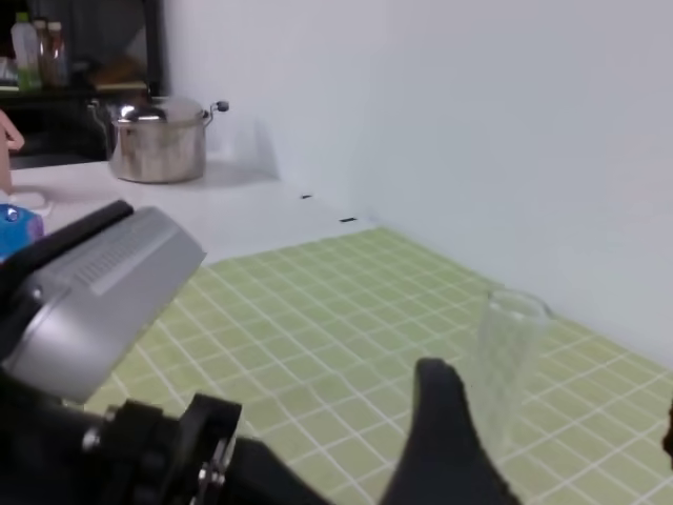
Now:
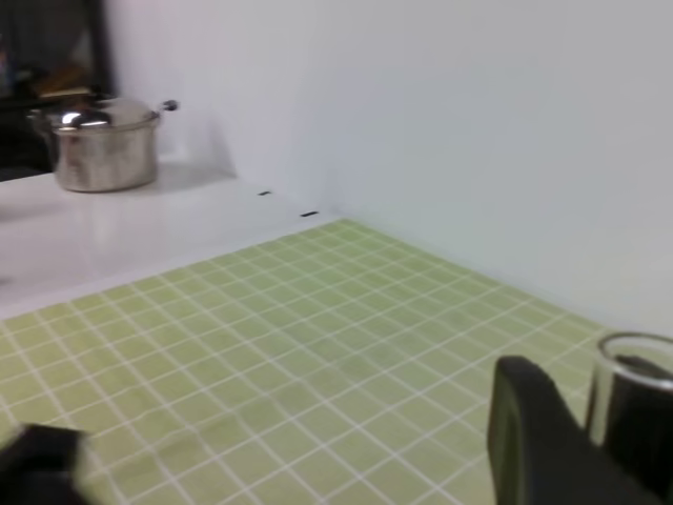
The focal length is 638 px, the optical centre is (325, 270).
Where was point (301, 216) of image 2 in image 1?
[340, 221]
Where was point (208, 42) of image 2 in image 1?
[264, 49]
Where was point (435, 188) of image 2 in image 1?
[474, 205]
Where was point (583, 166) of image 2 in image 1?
[620, 195]
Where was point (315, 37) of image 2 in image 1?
[370, 52]
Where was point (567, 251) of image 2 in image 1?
[598, 275]
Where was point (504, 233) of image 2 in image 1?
[537, 252]
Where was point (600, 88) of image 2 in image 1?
[643, 122]
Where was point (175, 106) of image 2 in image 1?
[226, 107]
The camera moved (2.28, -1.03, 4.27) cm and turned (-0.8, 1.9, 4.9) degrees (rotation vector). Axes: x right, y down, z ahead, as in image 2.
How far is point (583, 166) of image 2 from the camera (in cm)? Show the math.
Match in image 1: (620, 195)
Lens distortion: small
With the camera's turn undone = (620, 195) rotated by (0.8, -1.9, -4.9) degrees = (588, 163)
Parallax in x = 588 - 583 = 5 px, too small to triangulate
Depth by eye: about 71.5 cm
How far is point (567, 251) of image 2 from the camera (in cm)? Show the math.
Match in image 1: (598, 275)
Lens distortion: small
With the camera's turn undone = (598, 275) rotated by (0.8, -1.9, -4.9) degrees = (572, 244)
Parallax in y = 244 - 251 = -7 px, too small to triangulate
Depth by eye: about 76.1 cm
